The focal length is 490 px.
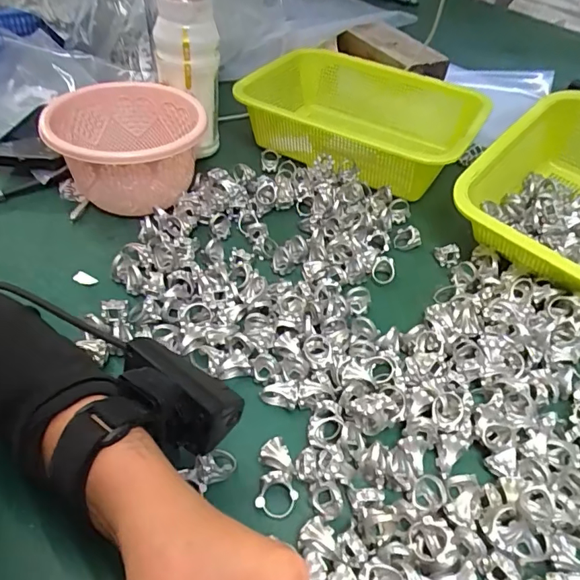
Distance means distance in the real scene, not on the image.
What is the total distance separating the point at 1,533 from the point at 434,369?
296mm

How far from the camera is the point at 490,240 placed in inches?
18.04

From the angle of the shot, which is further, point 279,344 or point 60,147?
point 60,147

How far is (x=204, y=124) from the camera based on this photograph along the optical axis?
17.73 inches

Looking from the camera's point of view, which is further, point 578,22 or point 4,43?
point 578,22

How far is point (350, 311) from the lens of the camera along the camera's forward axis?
0.41 metres

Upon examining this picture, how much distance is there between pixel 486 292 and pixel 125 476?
13.34 inches

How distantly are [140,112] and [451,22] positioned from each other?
0.80 metres

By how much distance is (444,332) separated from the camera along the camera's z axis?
15.02 inches

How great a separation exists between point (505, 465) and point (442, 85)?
1.541 feet

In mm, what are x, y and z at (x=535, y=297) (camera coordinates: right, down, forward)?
(214, 6, 423)

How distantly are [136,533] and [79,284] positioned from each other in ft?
0.93

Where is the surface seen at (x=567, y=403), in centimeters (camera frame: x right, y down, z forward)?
(20.8, 8.5, 36.4)

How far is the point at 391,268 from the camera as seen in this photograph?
449 mm

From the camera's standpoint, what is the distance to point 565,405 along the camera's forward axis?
36.2 cm

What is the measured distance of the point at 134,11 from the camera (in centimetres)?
61.6

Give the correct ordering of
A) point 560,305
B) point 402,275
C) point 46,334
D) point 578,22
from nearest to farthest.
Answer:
point 46,334 < point 560,305 < point 402,275 < point 578,22

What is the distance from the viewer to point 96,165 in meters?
0.41

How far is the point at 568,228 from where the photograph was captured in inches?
18.25

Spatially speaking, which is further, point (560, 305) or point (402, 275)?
point (402, 275)

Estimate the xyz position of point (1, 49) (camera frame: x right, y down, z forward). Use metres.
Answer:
(-0.376, -0.313, 0.631)

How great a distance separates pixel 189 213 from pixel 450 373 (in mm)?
279

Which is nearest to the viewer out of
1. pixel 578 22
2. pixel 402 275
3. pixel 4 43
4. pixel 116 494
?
pixel 116 494
